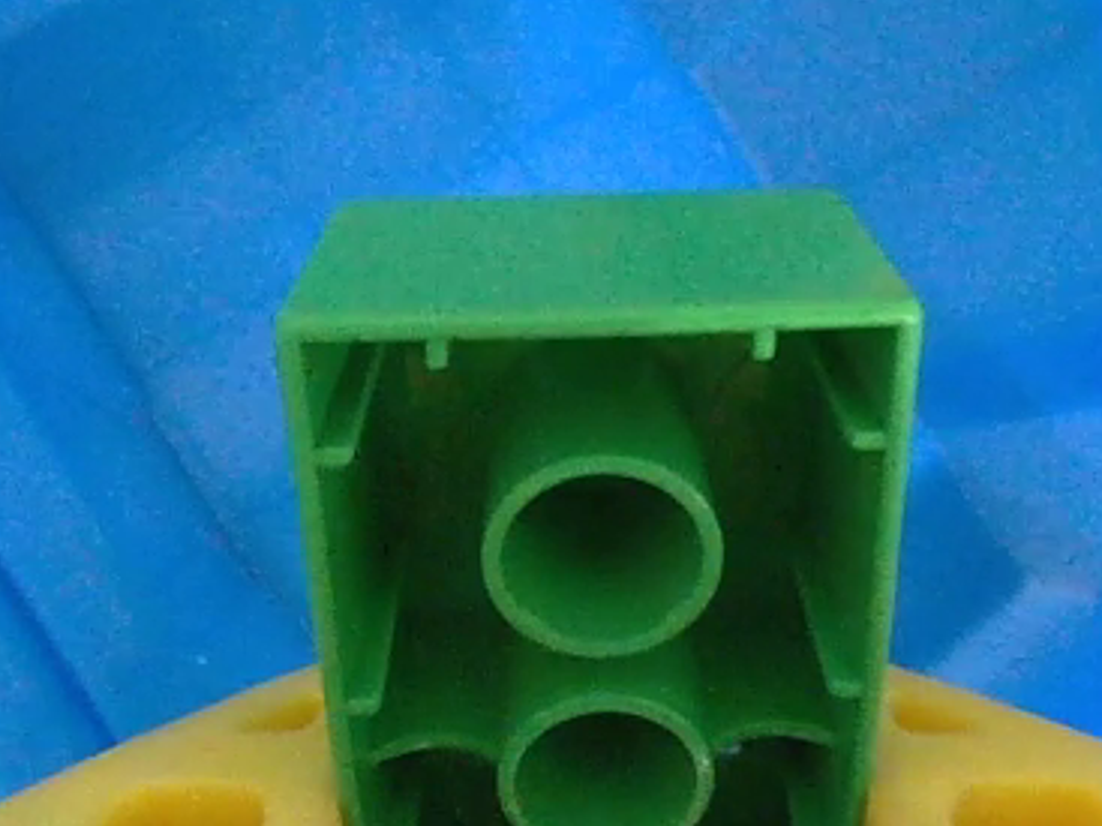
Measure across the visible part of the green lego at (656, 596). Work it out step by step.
Physical size ≈ 3.2 cm
Edges: (313, 596), (890, 596)
Size in the image = 890 - 313 = 577 px
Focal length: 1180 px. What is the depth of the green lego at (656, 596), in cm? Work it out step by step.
Depth = focal length · physical size / size in the image = 1180 · 3.2 / 577 = 6.5 cm
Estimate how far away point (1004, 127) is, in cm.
18.1
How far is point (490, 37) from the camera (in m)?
0.242
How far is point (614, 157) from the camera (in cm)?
24.4
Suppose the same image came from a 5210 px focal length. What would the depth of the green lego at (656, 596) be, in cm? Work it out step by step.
Depth = focal length · physical size / size in the image = 5210 · 3.2 / 577 = 28.9 cm
